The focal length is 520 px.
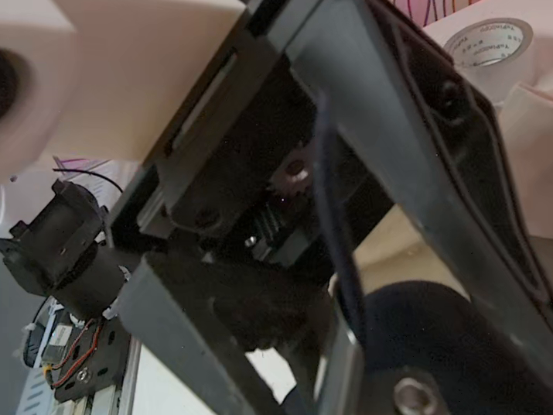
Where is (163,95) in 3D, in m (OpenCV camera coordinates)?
(-0.028, -0.027, 0.133)

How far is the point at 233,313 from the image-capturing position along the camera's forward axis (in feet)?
0.425

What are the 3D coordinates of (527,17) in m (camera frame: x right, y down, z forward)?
(0.319, -0.225, 0.610)

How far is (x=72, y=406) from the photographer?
20.69 inches

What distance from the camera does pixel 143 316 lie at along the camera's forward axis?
13.2 cm

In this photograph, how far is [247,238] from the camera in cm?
15.3

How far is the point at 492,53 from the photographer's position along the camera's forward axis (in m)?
0.540

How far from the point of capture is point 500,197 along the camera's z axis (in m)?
0.106

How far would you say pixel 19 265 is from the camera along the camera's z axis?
0.506 metres

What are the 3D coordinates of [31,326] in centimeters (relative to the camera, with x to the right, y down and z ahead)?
(-27.0, 12.0, 63.1)

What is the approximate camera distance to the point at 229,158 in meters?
0.139

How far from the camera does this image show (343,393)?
8.9 cm
